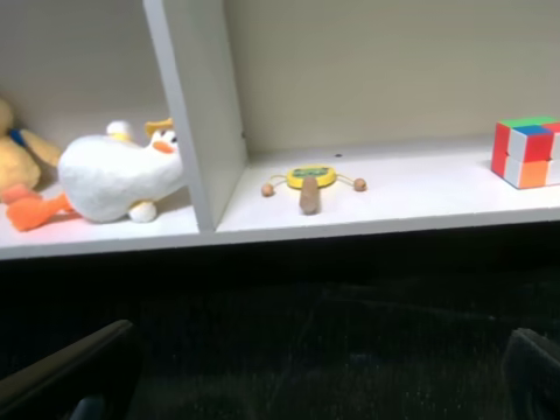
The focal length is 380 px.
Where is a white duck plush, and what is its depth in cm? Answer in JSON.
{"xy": [120, 175], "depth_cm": 32.0}
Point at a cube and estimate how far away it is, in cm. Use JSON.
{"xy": [536, 147], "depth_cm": 32.2}
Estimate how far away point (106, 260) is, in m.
0.45
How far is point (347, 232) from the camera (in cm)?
31.5
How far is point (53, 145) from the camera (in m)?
0.43
